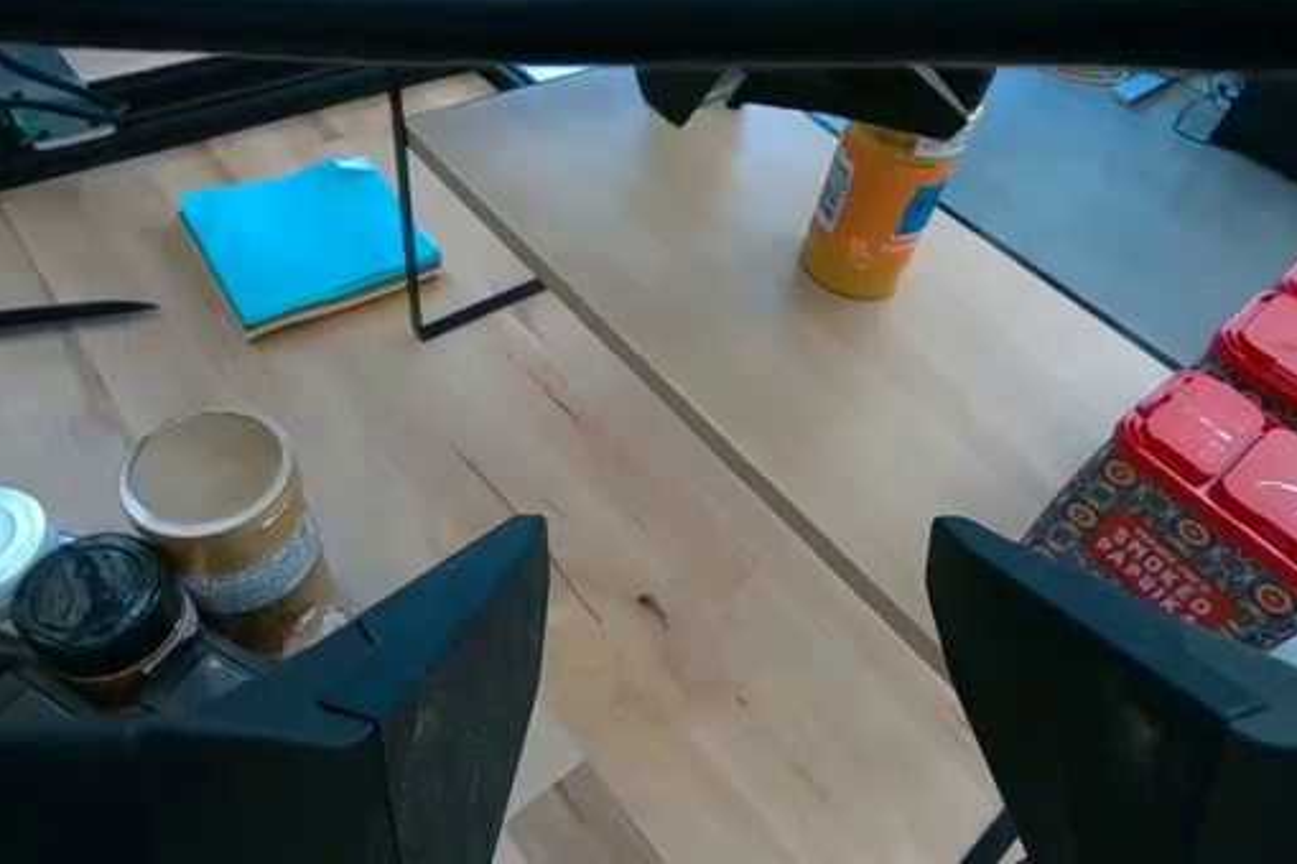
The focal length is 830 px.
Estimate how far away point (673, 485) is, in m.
0.466
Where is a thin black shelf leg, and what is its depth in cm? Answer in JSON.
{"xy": [414, 304], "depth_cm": 50.1}
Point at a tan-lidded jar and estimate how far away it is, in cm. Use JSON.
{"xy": [210, 490], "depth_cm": 29.8}
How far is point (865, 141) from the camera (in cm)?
32.6
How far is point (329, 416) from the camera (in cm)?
46.1
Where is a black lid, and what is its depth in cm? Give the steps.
Pixel: (98, 607)
Edge pixels: (58, 549), (135, 663)
Size in the image = √((135 - 58)² + (663 - 549)²) = 138 px
True size ≈ 4.8 cm
Distance = focal length × true size / size in the image = 830 × 4.8 / 138 = 28.9 cm
